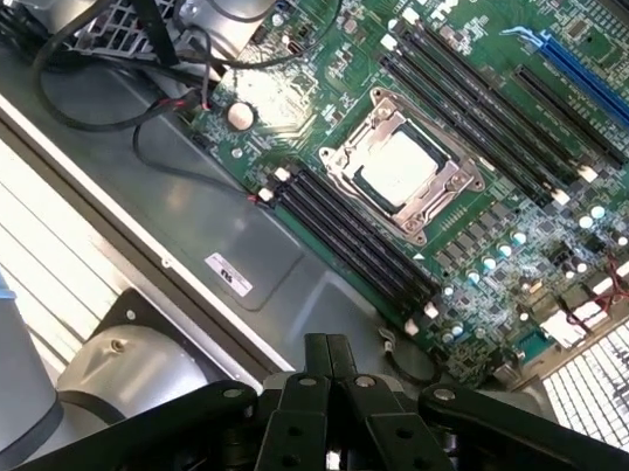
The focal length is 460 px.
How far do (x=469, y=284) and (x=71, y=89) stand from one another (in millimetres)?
307

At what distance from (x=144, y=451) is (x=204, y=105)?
27.9 centimetres

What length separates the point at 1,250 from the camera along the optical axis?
46.7 cm

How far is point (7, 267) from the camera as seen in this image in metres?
0.472

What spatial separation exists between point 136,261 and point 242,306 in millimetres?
61

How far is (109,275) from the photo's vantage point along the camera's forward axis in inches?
17.56

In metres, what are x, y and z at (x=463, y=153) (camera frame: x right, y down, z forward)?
(0.101, -0.056, 0.316)

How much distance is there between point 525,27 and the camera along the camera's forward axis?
0.288 m

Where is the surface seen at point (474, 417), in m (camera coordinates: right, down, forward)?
(0.033, 0.038, 0.098)

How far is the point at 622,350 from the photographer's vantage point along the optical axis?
28.2 centimetres

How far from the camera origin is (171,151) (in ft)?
1.056

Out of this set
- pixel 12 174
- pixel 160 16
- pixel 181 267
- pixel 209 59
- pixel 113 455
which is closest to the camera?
pixel 113 455

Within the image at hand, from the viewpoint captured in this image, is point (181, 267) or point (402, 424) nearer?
point (402, 424)

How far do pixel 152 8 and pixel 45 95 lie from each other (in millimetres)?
100

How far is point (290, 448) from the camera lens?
0.081 m

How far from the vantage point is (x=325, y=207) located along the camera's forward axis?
1.146ft

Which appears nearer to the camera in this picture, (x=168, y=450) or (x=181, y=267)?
(x=168, y=450)

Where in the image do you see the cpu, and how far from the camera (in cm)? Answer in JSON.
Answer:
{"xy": [402, 164], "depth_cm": 32.3}
